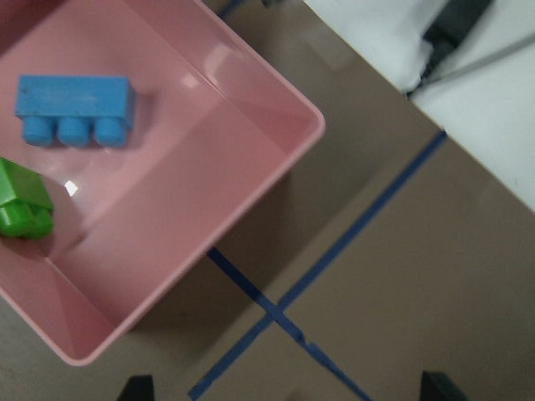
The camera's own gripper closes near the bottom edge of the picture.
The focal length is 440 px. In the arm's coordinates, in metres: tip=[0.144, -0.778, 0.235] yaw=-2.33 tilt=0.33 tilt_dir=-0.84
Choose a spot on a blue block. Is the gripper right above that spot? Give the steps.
Blue block: pixel (69, 107)
Spot straight below the gripper: (261, 347)
Offset right in the picture ≈ -0.162 m
Offset up in the picture ≈ 0.204 m
Picture right, in the arm's axes = (cos(yaw), sin(yaw)) = (cos(-2.33), sin(-2.33)) = (-0.688, -0.725)
Picture up, in the arm's axes = (-sin(yaw), cos(yaw)) = (0.725, -0.688)
Move = offset right × picture right + offset up × picture up = -0.162 × (-0.688, -0.725) + 0.204 × (0.725, -0.688) = (0.259, -0.023) m
Goal = tip + move = (0.144, -0.778) + (0.259, -0.023) = (0.403, -0.801) m
Length of the move = √(0.259² + (-0.023)²) = 0.260 m
Lined up (within 0.02 m)? 0.260 ≥ 0.02, so no
